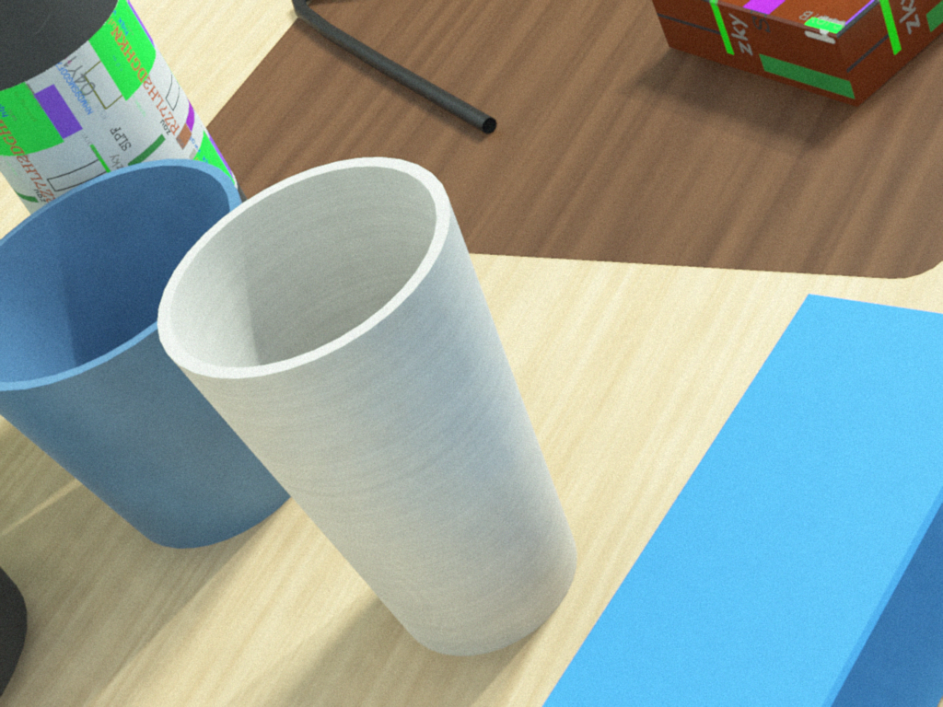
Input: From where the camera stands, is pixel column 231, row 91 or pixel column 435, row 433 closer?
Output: Pixel column 435, row 433
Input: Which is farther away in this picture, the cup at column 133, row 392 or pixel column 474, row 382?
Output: The cup at column 133, row 392
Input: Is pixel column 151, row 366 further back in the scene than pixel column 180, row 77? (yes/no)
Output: No
